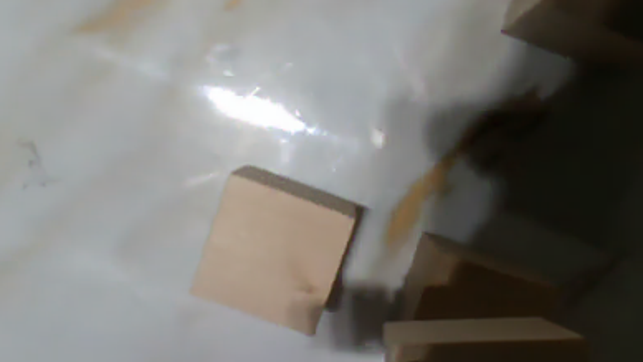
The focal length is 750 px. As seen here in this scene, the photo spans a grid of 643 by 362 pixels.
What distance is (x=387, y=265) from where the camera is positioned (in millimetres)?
326

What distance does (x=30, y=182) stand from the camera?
0.327m

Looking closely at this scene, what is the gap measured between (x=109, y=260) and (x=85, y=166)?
42 millimetres

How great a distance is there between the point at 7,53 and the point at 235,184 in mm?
123

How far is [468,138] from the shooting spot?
0.321m

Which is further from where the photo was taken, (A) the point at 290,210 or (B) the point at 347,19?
(B) the point at 347,19

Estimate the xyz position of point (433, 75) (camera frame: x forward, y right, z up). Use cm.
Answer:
(32.0, 4.8, 4.5)

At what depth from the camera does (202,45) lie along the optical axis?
32.1 cm

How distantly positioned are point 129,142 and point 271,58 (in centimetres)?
7.1

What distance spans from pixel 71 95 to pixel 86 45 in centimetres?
2.2

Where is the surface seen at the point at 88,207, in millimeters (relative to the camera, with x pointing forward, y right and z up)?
(327, -100, -12)

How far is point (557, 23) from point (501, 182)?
0.077m

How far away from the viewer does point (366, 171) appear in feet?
1.061

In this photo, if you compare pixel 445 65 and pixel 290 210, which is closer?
pixel 290 210

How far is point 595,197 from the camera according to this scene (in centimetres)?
32.2

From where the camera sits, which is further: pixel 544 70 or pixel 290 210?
pixel 544 70

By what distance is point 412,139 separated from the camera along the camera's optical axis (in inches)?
12.68

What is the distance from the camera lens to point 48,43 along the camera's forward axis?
12.70 inches

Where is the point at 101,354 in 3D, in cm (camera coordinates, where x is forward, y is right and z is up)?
(33.1, -9.7, -7.7)

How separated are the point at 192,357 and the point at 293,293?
0.079 metres

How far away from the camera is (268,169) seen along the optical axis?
0.324 metres
